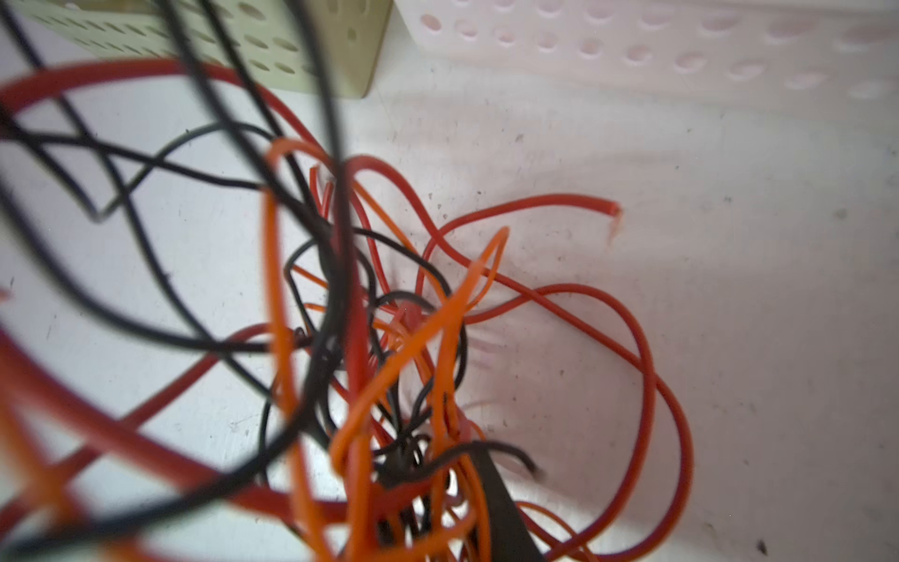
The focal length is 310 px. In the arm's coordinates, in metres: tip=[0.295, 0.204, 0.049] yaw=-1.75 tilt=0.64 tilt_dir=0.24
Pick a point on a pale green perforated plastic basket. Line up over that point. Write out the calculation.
Pale green perforated plastic basket: at (117, 28)
Where the gripper would land: (454, 420)
Error right in the image: about -0.149 m
Error up in the image: about 0.166 m
Image right, in the arm's axes = (cos(yaw), sin(yaw)) = (cos(-1.75), sin(-1.75)) = (-0.178, -0.984)
Image up, in the arm's axes = (-sin(yaw), cos(yaw)) = (0.984, -0.178)
Move = error right * image right + error up * image up = -0.149 * (-0.178, -0.984) + 0.166 * (0.984, -0.178) = (0.190, 0.117) m
New position = tip + move = (0.295, 0.204) + (0.190, 0.117) = (0.485, 0.321) m
Distance to move = sqrt(0.190^2 + 0.117^2) = 0.223 m
Already lined up (within 0.02 m)? 0.223 >= 0.02, so no
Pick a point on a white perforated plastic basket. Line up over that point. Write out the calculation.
White perforated plastic basket: at (806, 59)
Where the gripper would land: (454, 420)
Error right in the image: about 0.101 m
Error up in the image: about 0.103 m
Image right, in the arm's axes = (cos(yaw), sin(yaw)) = (cos(-1.75), sin(-1.75)) = (-0.178, -0.984)
Image up, in the arm's axes = (-sin(yaw), cos(yaw)) = (0.984, -0.178)
Move = error right * image right + error up * image up = 0.101 * (-0.178, -0.984) + 0.103 * (0.984, -0.178) = (0.083, -0.118) m
New position = tip + move = (0.295, 0.204) + (0.083, -0.118) = (0.378, 0.086) m
Distance to move = sqrt(0.083^2 + (-0.118)^2) = 0.144 m
Already lined up (within 0.02 m)? 0.144 >= 0.02, so no
